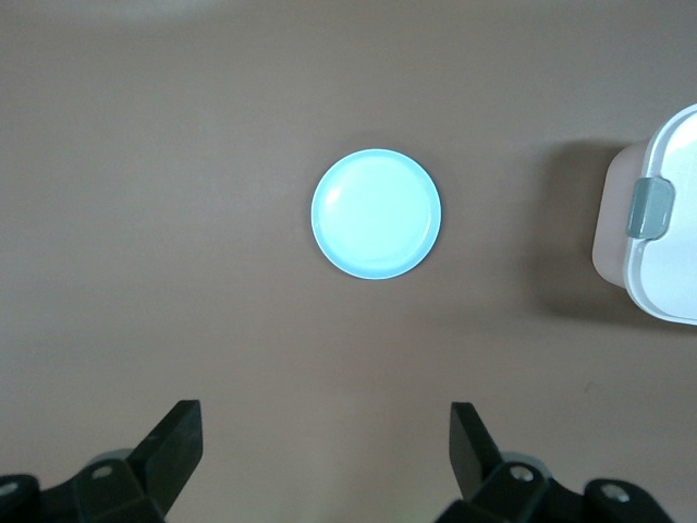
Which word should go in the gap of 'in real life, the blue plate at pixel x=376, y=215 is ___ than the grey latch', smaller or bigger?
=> bigger
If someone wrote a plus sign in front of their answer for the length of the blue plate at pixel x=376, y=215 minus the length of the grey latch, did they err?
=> no
